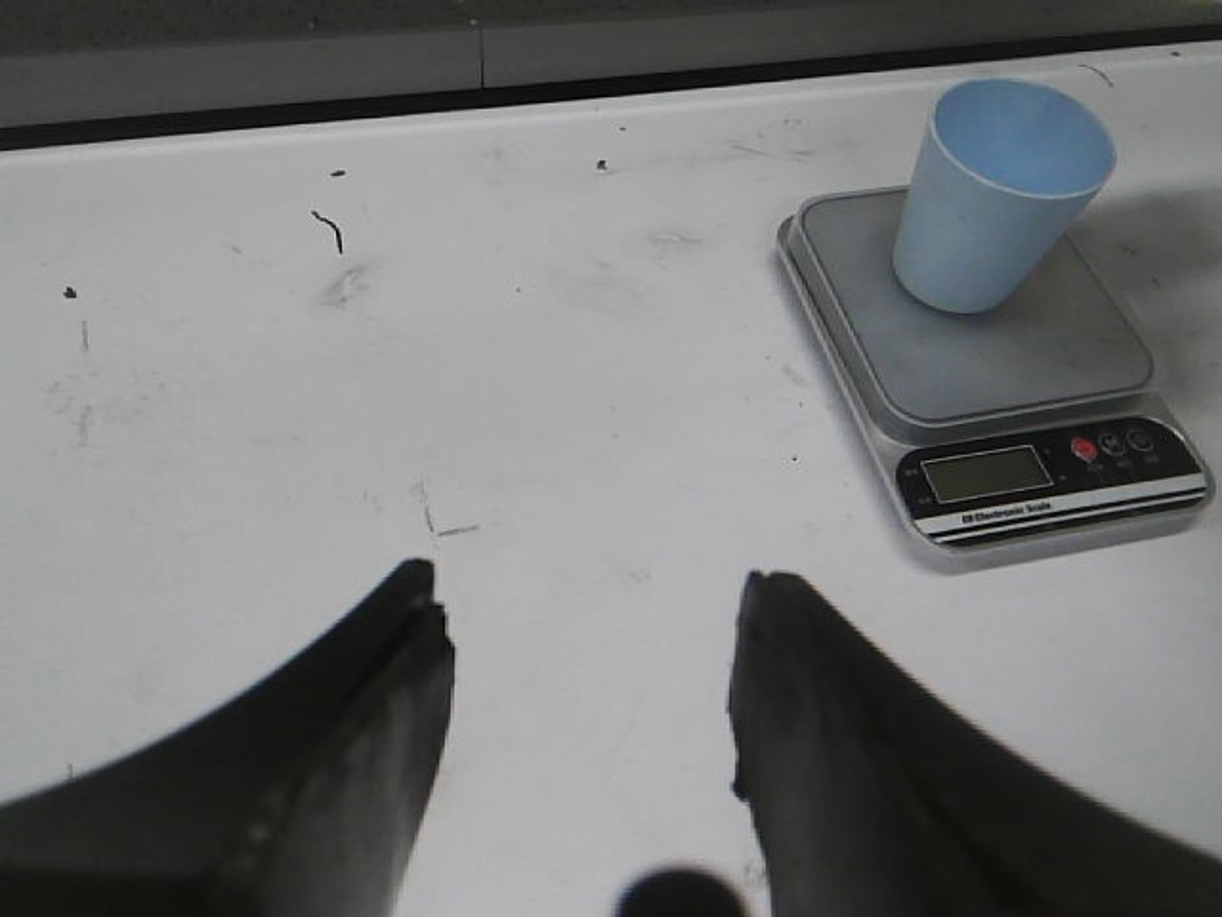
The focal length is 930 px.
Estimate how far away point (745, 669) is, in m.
0.120
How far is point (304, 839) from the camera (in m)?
0.072
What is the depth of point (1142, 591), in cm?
40.3
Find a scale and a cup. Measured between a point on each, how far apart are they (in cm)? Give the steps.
Scale: pixel (1024, 440), depth ≈ 41.7 cm
Cup: pixel (1016, 153), depth ≈ 41.2 cm
Difference in the image plane ≈ 12.5 cm
Depth difference = 41.7 - 41.2 = 0.5 cm
Straight-line distance = √(difference in the image plane² + depth difference²) = √(12.5² + 0.5²) = 12.5 cm
